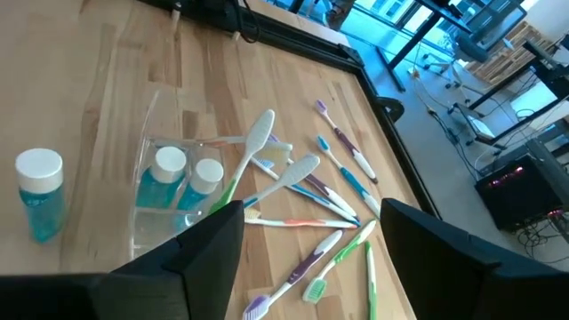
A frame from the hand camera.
### Hey, is the green toothbrush @ (315, 290) within 500 mm of your fingertips right now? (Y/N)
Y

### Hey, is the purple toothbrush @ (300, 269) within 100 mm of your fingertips right now? (Y/N)
N

